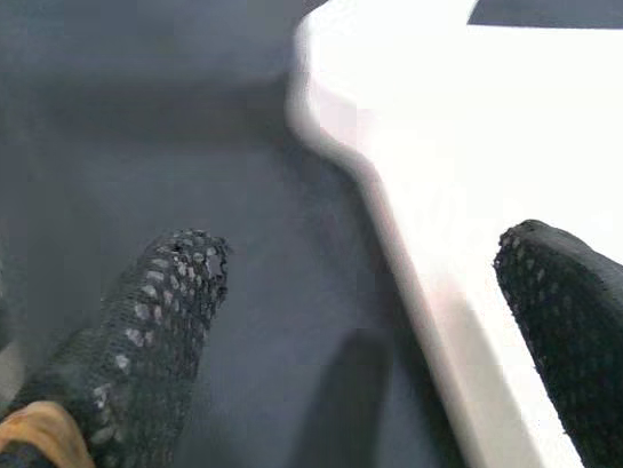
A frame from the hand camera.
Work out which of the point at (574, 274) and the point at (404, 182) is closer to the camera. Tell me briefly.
The point at (574, 274).
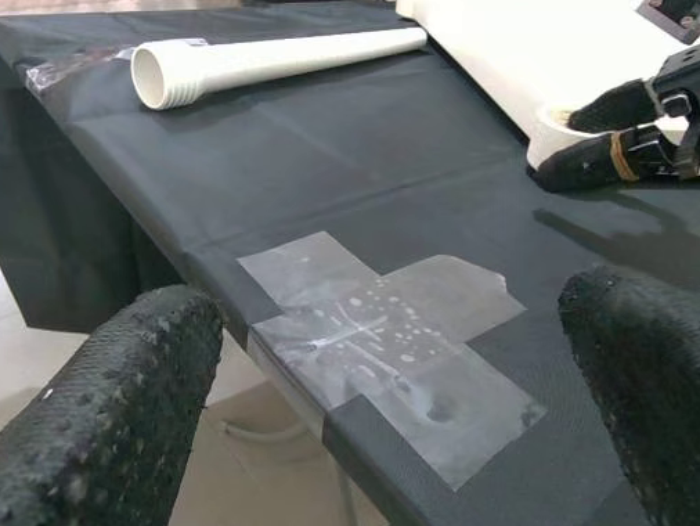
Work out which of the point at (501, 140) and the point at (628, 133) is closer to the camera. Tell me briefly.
The point at (628, 133).
